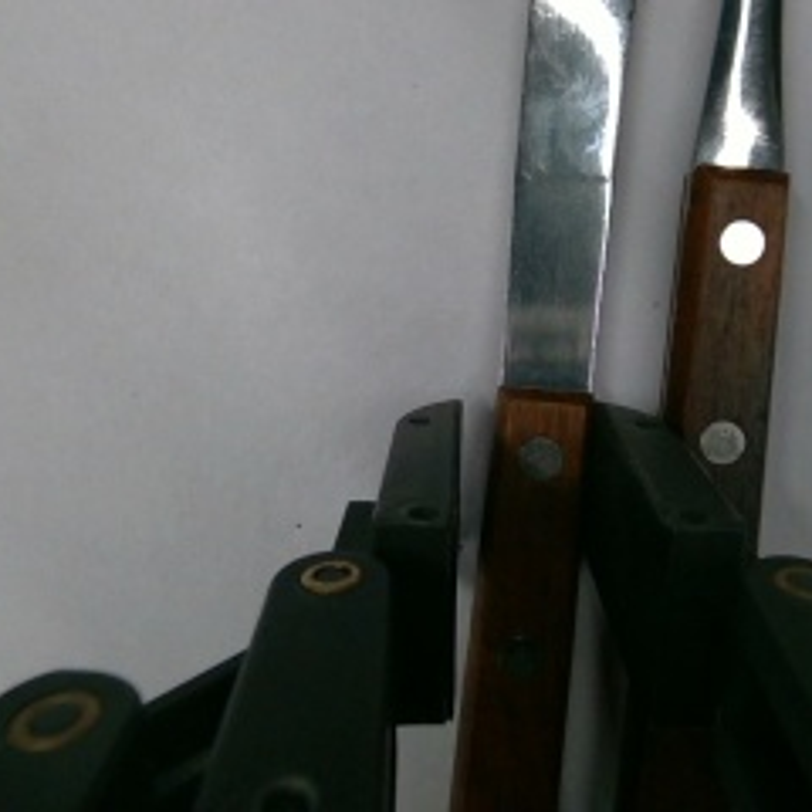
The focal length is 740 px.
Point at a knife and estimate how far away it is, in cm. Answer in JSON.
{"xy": [519, 634], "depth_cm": 8.9}
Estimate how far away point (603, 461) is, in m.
0.086
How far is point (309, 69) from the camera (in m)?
0.106
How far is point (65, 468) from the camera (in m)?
0.110
